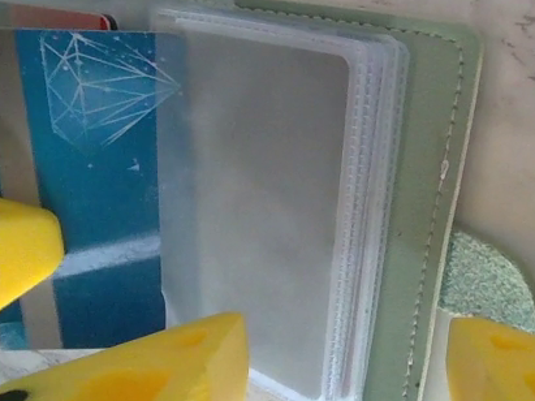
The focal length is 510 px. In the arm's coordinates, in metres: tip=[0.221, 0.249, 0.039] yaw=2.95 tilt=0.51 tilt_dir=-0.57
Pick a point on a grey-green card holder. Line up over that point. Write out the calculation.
Grey-green card holder: at (439, 218)
Where the gripper would land: (406, 271)
Gap right in the picture ≈ 0.007 m
Gap up in the picture ≈ 0.015 m
Picture right, in the arm's axes = (cos(yaw), sin(yaw)) = (cos(2.95), sin(2.95)) = (-0.982, 0.190)
Picture up, in the arm's axes = (-sin(yaw), cos(yaw)) = (-0.190, -0.982)
Move = gap right × picture right + gap up × picture up = 0.007 × (-0.982, 0.190) + 0.015 × (-0.190, -0.982) = (-0.010, -0.013) m
New position = tip + move = (0.221, 0.249) + (-0.010, -0.013) = (0.211, 0.236) m
Length of the move = √((-0.010)² + (-0.013)²) = 0.016 m
Lined up to begin with (within 0.02 m)? 0.016 < 0.02, so yes
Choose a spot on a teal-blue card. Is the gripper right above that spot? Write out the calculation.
Teal-blue card: at (72, 165)
Where the gripper would land: (406, 271)
Gap right in the picture ≈ -0.077 m
Gap up in the picture ≈ 0.023 m
Picture right, in the arm's axes = (cos(yaw), sin(yaw)) = (cos(2.95), sin(2.95)) = (-0.982, 0.190)
Picture up, in the arm's axes = (-sin(yaw), cos(yaw)) = (-0.190, -0.982)
Move = gap right × picture right + gap up × picture up = -0.077 × (-0.982, 0.190) + 0.023 × (-0.190, -0.982) = (0.071, -0.037) m
New position = tip + move = (0.221, 0.249) + (0.071, -0.037) = (0.292, 0.212) m
Length of the move = √(0.071² + (-0.037)²) = 0.080 m
Lined up (within 0.02 m)? 0.080 ≥ 0.02, so no
